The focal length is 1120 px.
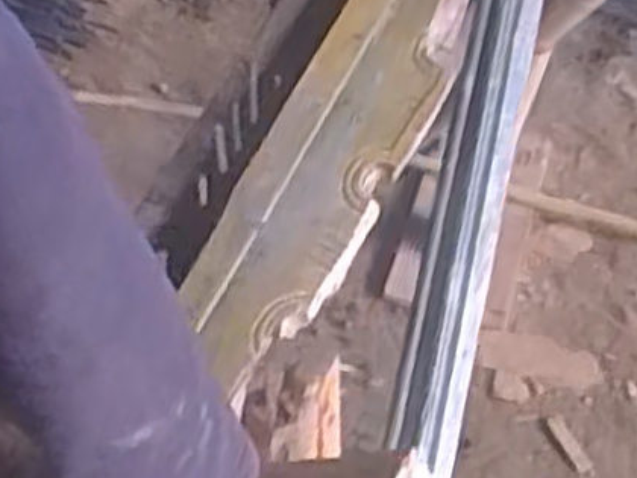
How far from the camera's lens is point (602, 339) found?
1627 millimetres

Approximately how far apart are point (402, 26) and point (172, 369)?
46.4 cm

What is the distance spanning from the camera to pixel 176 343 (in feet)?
1.39

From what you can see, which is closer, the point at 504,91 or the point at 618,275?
the point at 504,91

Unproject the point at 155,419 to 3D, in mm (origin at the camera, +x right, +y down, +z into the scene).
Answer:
(-62, 69, 427)

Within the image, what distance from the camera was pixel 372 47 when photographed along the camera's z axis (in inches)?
32.04

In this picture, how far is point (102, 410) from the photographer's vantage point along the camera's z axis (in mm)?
409

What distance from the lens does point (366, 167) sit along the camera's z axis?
73.0 centimetres

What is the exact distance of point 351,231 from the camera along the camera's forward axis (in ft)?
2.25

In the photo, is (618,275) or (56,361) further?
(618,275)

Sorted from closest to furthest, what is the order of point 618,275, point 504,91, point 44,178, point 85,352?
point 44,178 → point 85,352 → point 504,91 → point 618,275

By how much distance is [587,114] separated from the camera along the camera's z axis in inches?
73.53

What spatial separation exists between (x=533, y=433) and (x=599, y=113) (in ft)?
1.99

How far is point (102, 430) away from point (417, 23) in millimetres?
493

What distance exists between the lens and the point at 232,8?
2076 millimetres

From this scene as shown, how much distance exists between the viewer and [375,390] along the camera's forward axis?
1524 millimetres

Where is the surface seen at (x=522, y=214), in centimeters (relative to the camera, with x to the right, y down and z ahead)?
(31.3, -3.7, 172.4)

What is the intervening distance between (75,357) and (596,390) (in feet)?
4.27

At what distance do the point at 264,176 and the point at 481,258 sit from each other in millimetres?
281

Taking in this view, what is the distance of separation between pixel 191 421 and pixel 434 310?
519 millimetres

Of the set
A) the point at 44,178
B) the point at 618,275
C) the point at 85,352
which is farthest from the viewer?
the point at 618,275

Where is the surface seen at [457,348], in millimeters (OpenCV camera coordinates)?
(116, 91, 936)
